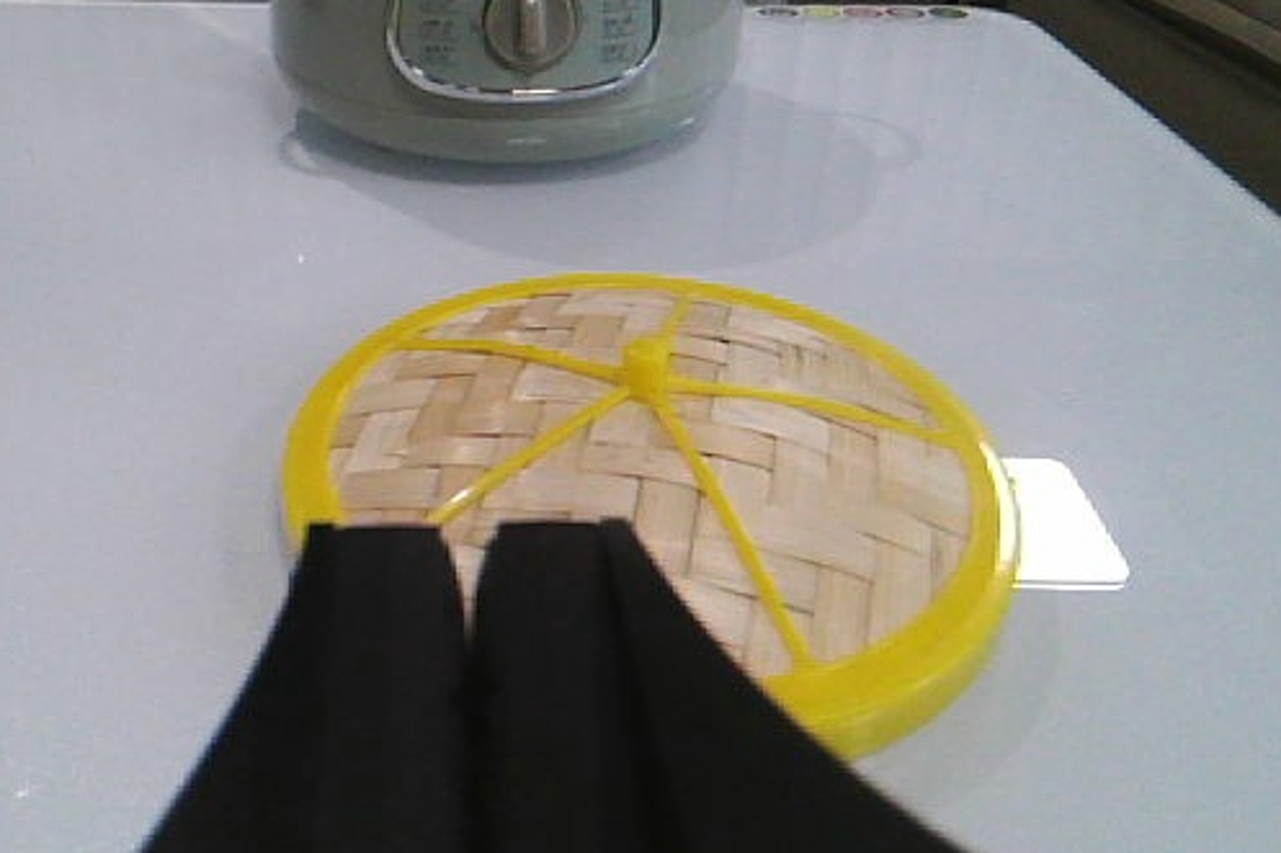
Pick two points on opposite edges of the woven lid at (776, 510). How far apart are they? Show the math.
True size ~ 21.4 cm
Edge pixels: (362, 343), (1004, 603)
Apparent size = sqrt((1004 - 362)**2 + (603 - 343)**2) = 693 px
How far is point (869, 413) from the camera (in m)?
0.39
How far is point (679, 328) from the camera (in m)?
0.43
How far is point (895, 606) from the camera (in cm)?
32.8
